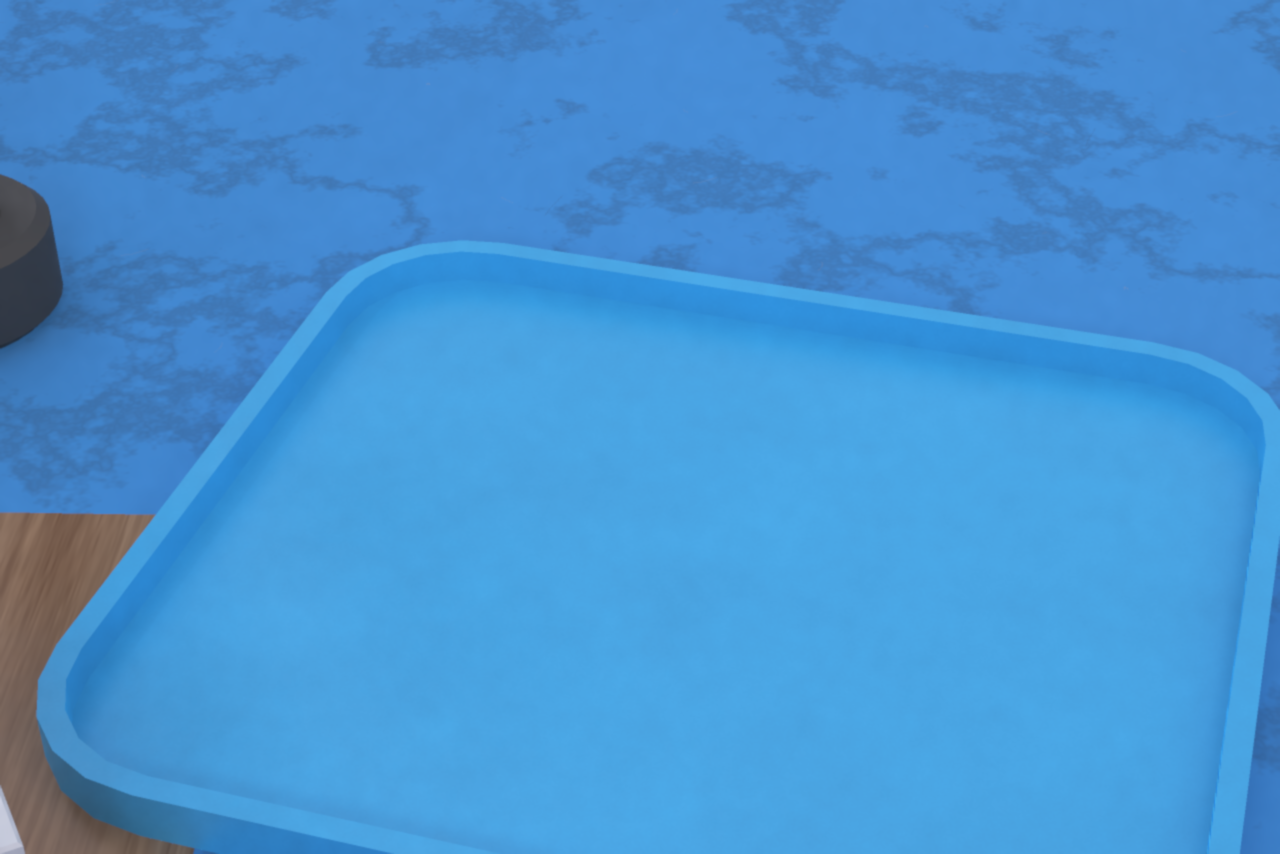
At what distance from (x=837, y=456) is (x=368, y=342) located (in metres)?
0.161

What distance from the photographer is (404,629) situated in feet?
2.082

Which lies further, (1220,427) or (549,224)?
(549,224)

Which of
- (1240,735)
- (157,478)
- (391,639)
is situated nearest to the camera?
(1240,735)

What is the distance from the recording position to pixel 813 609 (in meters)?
0.640

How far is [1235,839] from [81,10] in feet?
2.026

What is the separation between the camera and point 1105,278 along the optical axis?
2.572ft

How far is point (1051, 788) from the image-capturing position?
58.3 centimetres

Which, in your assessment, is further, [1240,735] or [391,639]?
[391,639]

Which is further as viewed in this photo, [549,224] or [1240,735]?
[549,224]

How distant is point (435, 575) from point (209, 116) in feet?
0.987

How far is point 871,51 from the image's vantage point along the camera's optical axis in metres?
0.923

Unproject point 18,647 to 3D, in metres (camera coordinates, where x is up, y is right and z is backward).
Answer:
(-0.061, -0.171, -0.634)

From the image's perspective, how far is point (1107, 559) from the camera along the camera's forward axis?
65.6 cm

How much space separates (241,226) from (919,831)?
36.6 cm

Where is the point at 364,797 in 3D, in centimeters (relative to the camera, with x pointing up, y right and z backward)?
(-9.4, -7.0, -58.2)

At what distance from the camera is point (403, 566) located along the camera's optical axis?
0.657 meters

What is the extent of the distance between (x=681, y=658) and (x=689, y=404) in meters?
0.119

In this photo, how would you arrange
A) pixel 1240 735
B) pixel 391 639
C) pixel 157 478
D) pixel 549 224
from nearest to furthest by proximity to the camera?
pixel 1240 735 → pixel 391 639 → pixel 157 478 → pixel 549 224

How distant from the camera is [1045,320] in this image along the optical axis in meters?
0.763

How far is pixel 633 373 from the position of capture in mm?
734

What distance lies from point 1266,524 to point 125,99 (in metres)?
0.475

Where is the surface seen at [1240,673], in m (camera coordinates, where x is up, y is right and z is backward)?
(-0.064, 0.157, -0.600)
